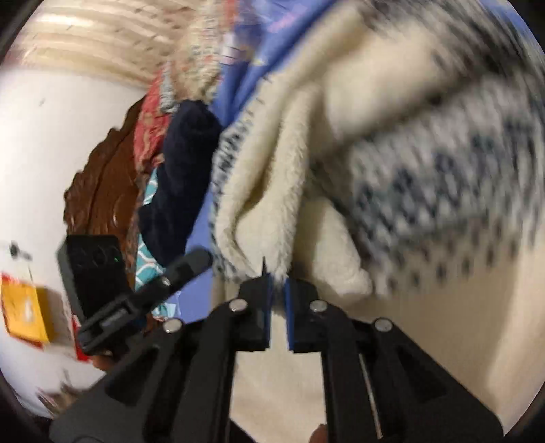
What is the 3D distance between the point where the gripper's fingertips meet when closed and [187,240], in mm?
443

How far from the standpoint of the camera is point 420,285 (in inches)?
4.73

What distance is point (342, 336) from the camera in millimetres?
62

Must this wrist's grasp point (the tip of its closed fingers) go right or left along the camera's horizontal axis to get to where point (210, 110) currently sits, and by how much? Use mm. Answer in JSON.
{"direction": "left", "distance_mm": 153}

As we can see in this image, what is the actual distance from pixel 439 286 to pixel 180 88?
0.705 metres

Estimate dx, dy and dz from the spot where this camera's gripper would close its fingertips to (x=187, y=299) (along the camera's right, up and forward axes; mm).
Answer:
(-223, -174, 344)

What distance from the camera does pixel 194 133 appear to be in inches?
16.13

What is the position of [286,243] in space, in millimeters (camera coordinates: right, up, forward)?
(6, -13, 109)

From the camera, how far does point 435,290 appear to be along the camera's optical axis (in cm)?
11.0

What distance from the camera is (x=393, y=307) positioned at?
5.13 inches

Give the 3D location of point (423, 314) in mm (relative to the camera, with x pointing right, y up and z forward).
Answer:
(110, -71, 112)

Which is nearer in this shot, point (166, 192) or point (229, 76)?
point (229, 76)

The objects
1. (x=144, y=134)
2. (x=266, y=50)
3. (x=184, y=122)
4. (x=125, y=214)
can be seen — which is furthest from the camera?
(x=125, y=214)

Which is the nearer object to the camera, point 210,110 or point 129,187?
point 210,110

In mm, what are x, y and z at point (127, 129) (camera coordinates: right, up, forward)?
(-914, 549, 976)

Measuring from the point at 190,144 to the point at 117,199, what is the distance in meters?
0.804

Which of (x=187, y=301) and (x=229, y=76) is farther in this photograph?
(x=187, y=301)

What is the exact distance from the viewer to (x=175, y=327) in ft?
0.211

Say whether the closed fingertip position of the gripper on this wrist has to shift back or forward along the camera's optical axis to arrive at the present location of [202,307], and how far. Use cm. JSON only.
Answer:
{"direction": "forward", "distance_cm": 26.2}

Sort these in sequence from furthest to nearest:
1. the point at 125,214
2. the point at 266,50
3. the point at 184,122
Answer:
1. the point at 125,214
2. the point at 184,122
3. the point at 266,50

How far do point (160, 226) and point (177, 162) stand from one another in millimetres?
204

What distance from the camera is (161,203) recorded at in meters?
0.486

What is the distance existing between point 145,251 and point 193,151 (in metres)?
0.450

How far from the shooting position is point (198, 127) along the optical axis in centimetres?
41.4

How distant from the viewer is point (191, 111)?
0.409 m

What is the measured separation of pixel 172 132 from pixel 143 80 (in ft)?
3.859
